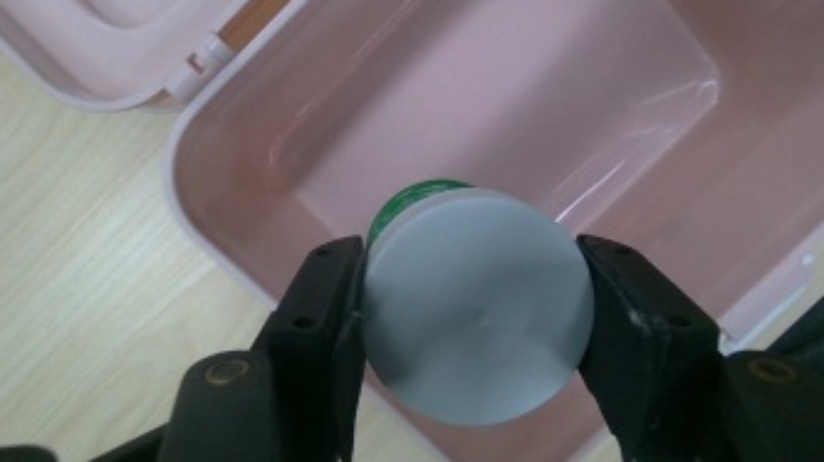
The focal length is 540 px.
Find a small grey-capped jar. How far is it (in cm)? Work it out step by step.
Location: (476, 307)
Edges: (466, 423), (489, 192)
Apparent size = √((489 - 466)² + (423 - 192)²) = 232 px
Physical size ≈ 4.1 cm
Distance = focal length · physical size / apparent size = 540 · 4.1 / 232 = 9.5 cm
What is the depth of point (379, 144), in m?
0.273
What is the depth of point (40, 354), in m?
0.278
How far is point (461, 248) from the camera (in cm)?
9.0
